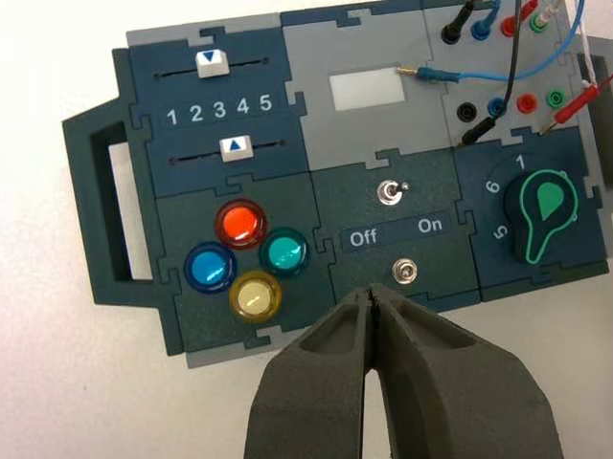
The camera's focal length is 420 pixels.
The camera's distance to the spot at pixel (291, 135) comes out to 27.5 cm.
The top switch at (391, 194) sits 27.2 cm from the camera.
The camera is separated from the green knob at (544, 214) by 25.8 cm.
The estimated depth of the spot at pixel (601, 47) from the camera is 28.8 cm.
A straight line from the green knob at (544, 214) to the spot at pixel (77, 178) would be 29.7 cm long.
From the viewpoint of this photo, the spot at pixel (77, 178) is 26.8 cm away.
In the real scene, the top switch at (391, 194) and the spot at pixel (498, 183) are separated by 7.9 cm, point to point.
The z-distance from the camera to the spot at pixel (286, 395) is 7.2 cm.
